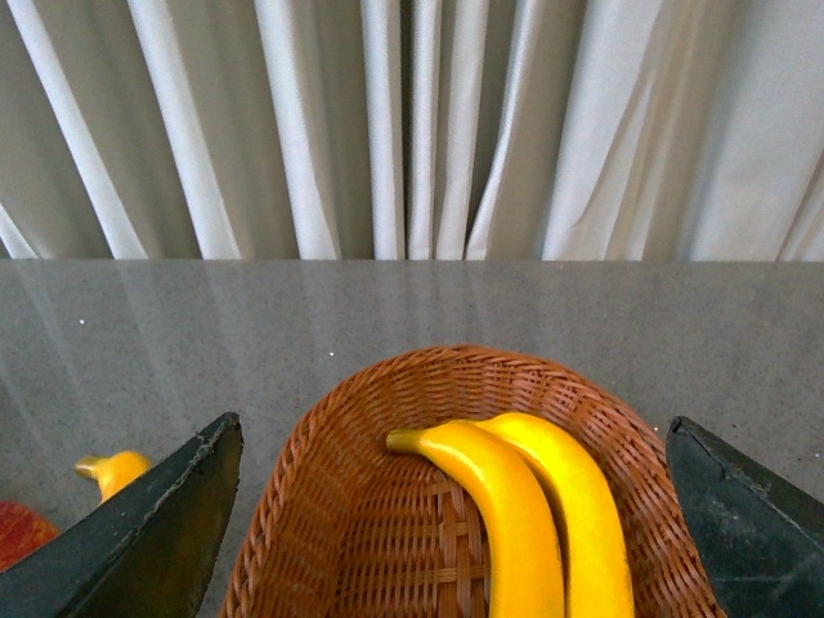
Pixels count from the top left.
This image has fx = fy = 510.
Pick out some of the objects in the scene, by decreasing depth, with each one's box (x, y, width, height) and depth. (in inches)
1. white curtain: [0, 0, 824, 260]; 24.5 in
2. yellow banana: [75, 451, 77, 51]; 13.5 in
3. brown wicker basket: [221, 345, 503, 273]; 12.8 in
4. yellow banana: [386, 424, 178, 194]; 10.4 in
5. yellow banana: [474, 412, 159, 206]; 10.3 in

